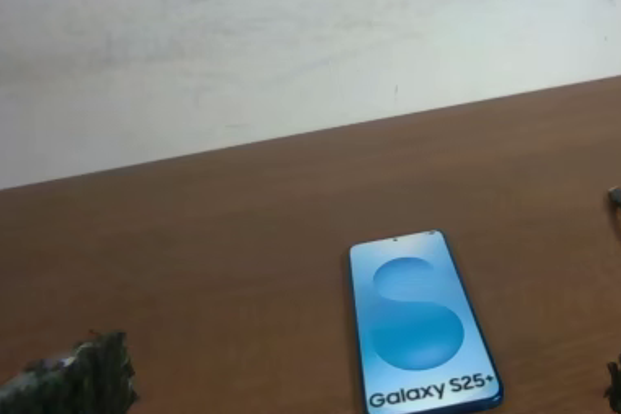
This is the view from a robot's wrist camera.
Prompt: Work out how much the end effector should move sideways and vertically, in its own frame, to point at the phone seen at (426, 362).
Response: Right 2.5 centimetres; down 15.3 centimetres

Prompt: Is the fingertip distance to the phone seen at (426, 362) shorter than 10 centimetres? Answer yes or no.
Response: No

